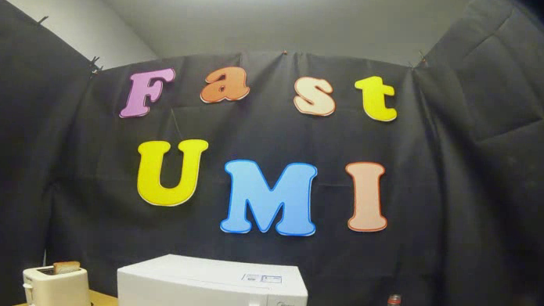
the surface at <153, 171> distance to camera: 96.0 centimetres
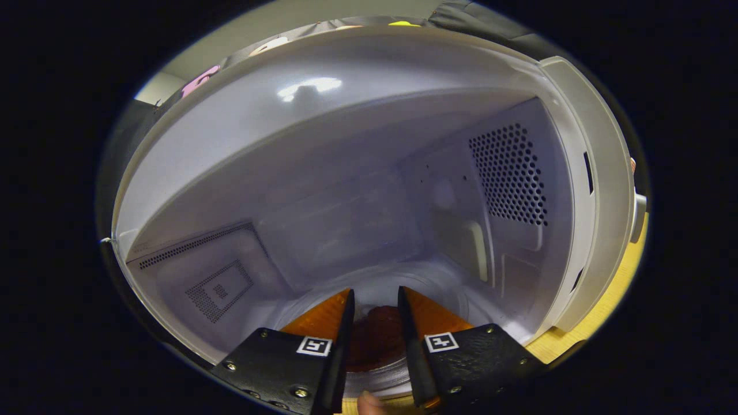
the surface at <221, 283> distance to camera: 15.3 centimetres
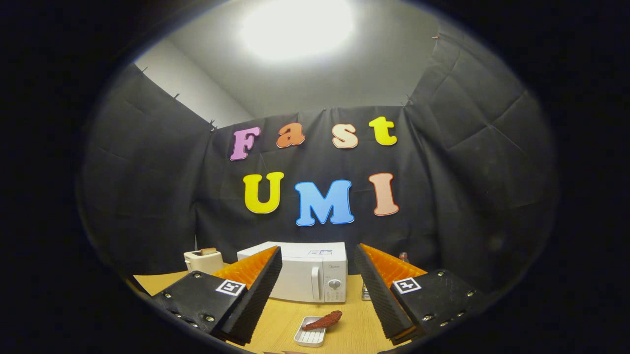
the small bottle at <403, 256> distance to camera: 44.3 centimetres
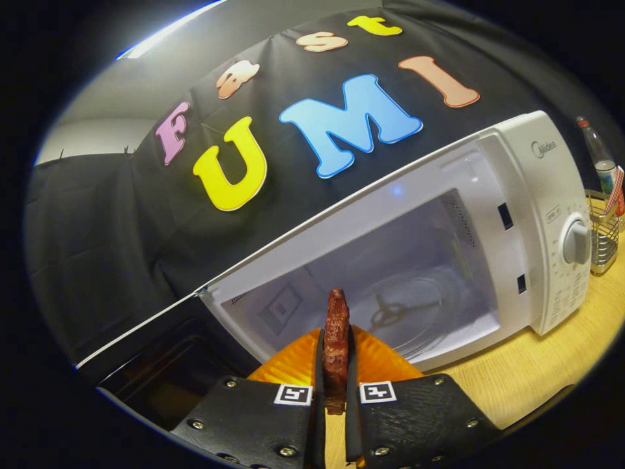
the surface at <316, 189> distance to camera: 57.2 centimetres
